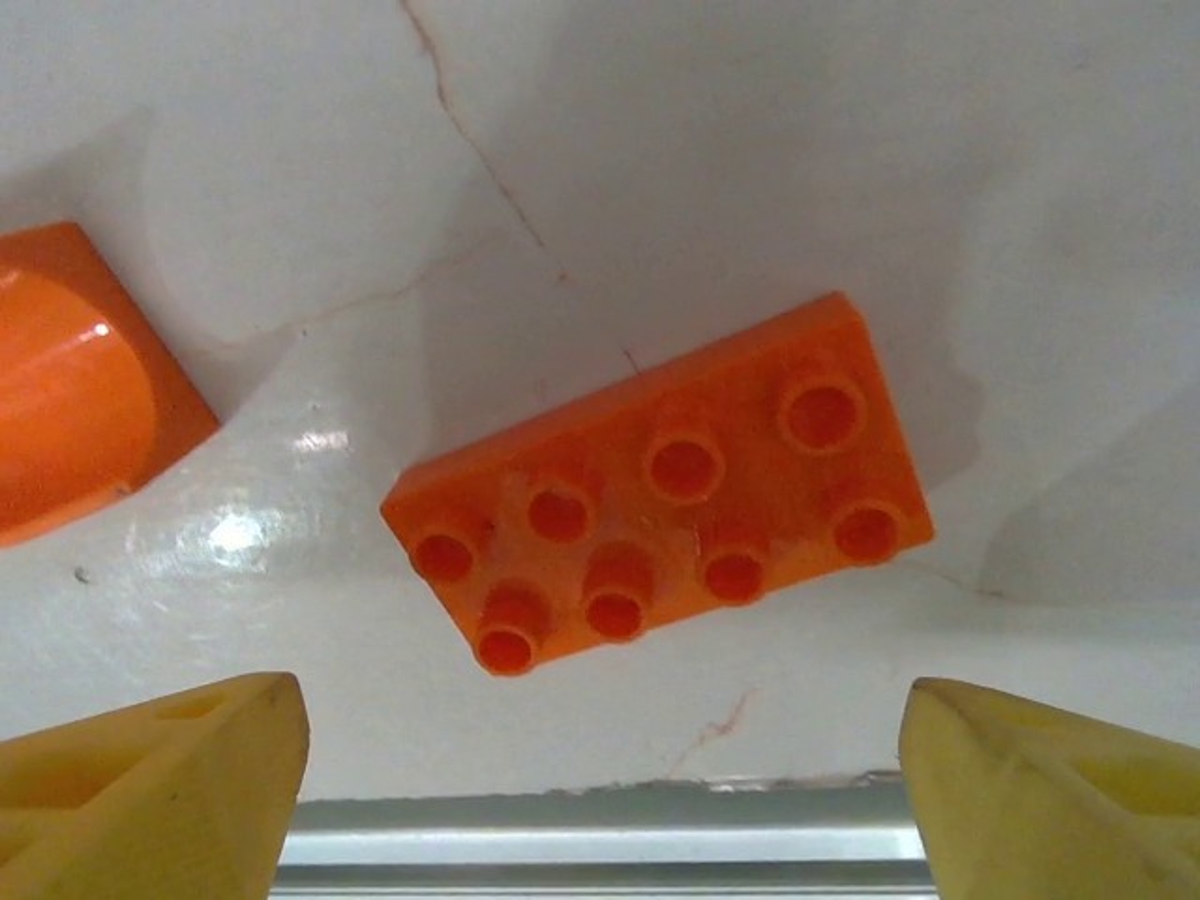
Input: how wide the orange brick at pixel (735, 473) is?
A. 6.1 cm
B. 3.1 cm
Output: B
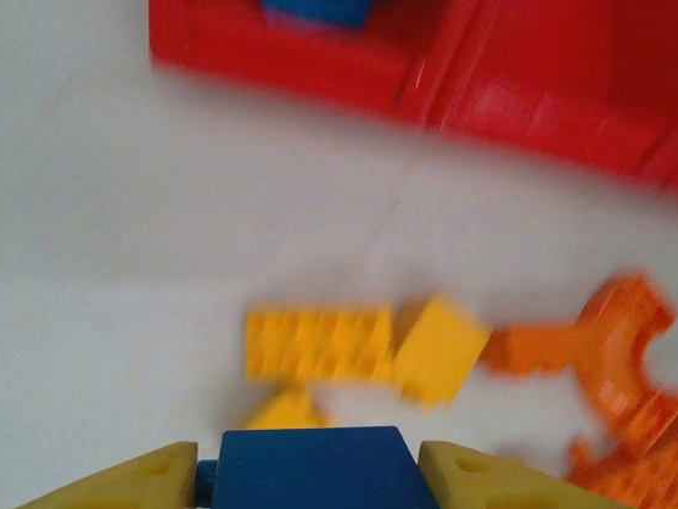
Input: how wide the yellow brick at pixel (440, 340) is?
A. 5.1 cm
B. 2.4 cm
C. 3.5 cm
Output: C
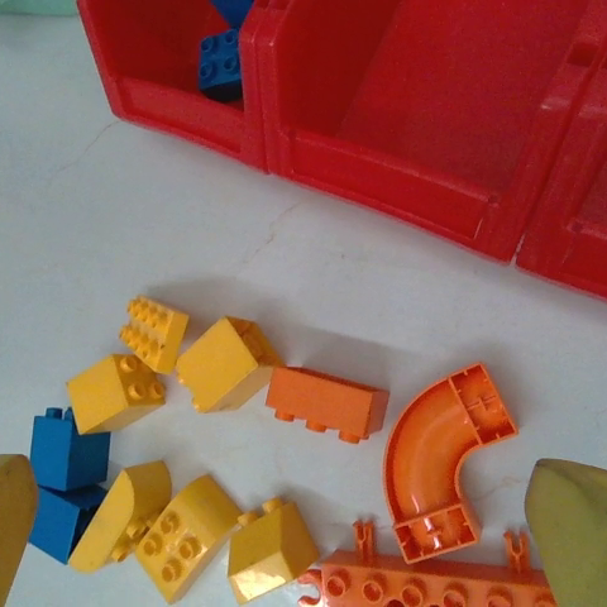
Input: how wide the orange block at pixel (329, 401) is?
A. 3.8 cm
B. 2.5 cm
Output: B
